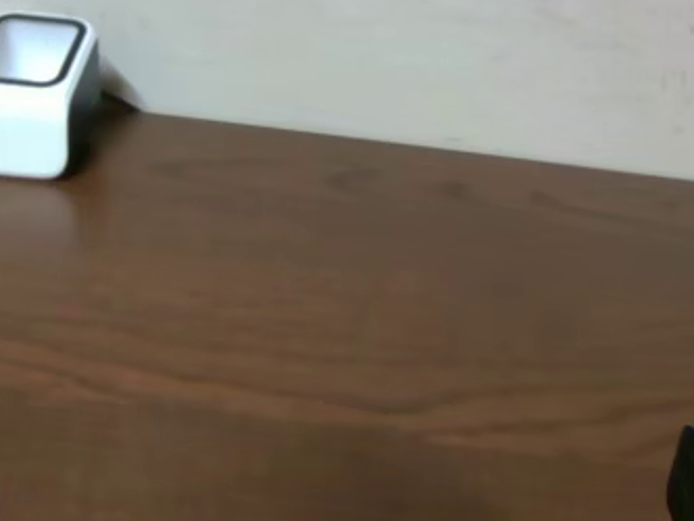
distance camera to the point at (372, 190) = 530 millimetres
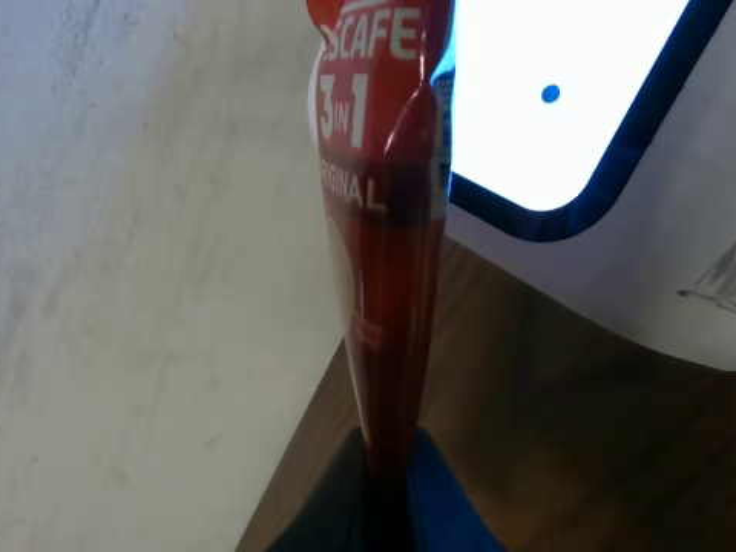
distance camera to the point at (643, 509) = 137 millimetres
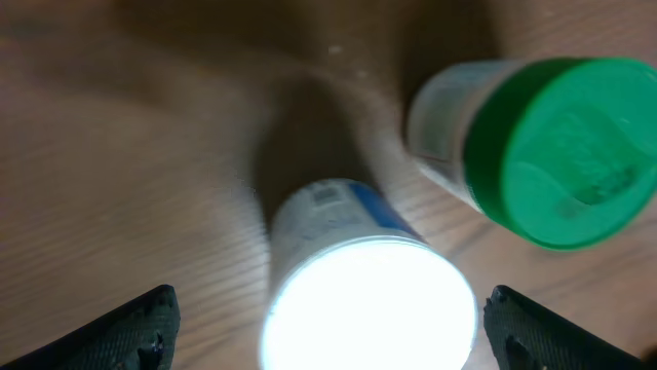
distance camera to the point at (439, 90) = 154 millimetres
